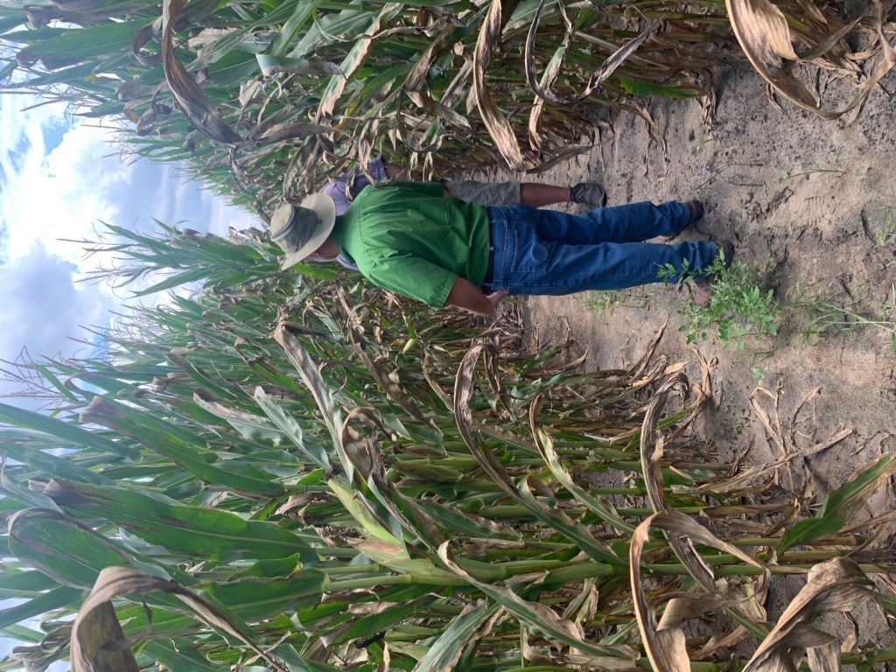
> The wide-brimmed hat at (303, 227): how long in cm? Roughly is fine. Write numbers in words.
thirty-six centimetres
> Quick check: width of the green shirt in cm? Roughly is fine. Write numbers in words.
sixty centimetres
> camera to the green shirt distance pls
Answer in cm. Roughly is fine. Write numbers in words.
two hundred sixty-seven centimetres
